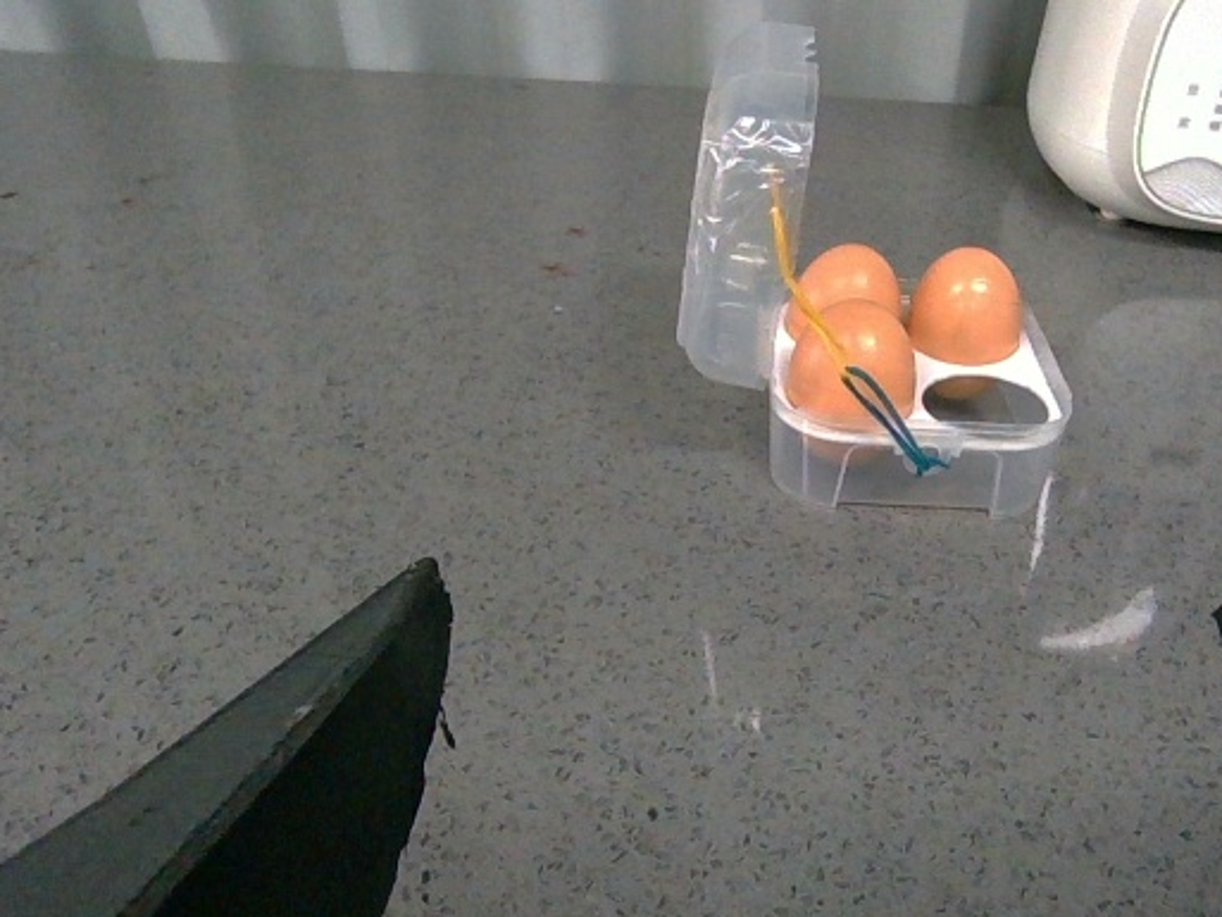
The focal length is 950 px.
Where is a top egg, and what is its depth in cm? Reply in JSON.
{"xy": [968, 303], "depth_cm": 33.6}
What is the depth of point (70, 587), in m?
0.275
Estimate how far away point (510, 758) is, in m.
0.234
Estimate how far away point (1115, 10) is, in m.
0.485
